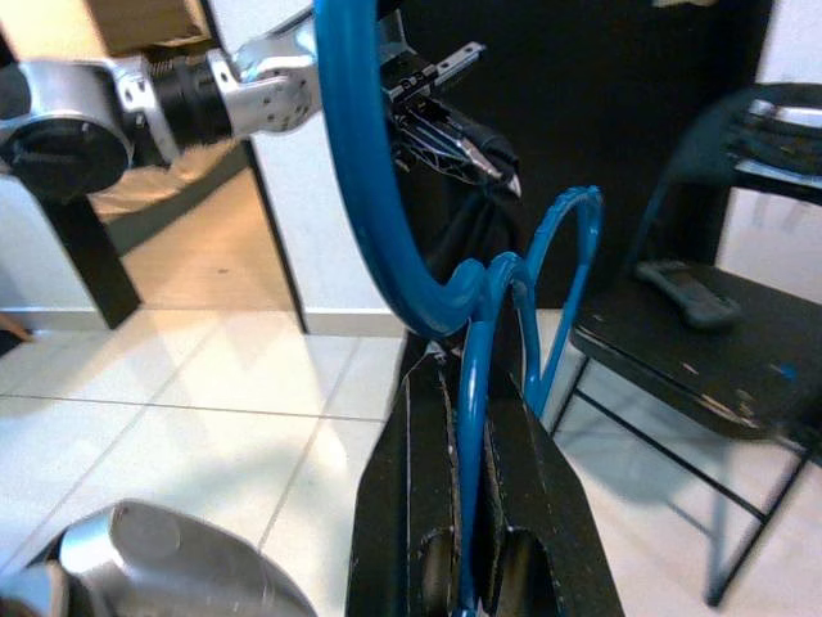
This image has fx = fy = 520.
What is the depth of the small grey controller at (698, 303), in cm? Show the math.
True span ≈ 18.1 cm
Endpoints: (646, 262), (728, 326)
Apparent span = √((728 − 646)² + (326 − 262)²) = 104 px
Distance = focal length × true span ÷ apparent span = 520 × 18.1 ÷ 104 = 90.5 cm
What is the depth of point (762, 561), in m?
0.848
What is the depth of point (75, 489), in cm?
107.5
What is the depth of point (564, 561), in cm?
6.1
